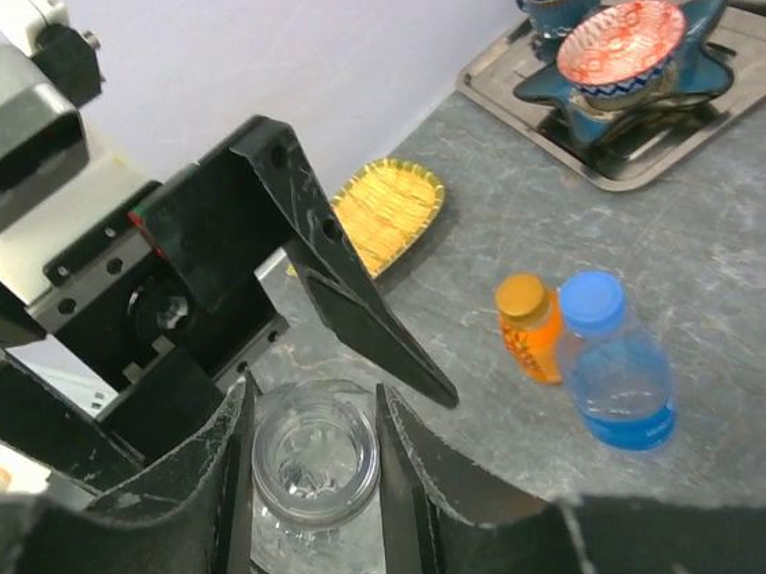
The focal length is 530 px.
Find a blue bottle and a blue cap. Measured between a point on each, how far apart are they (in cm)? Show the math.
Blue bottle: at (612, 365), depth ≈ 30.7 cm
Blue cap: at (592, 294), depth ≈ 28.0 cm
Difference in the image plane ≈ 4.7 cm
Depth difference = 30.7 - 28.0 = 2.7 cm
Total distance = √(difference in the image plane² + depth difference²) = √(4.7² + 2.7²) = 5.4 cm
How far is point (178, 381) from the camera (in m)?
0.207
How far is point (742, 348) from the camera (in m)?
0.423
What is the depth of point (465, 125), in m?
0.713
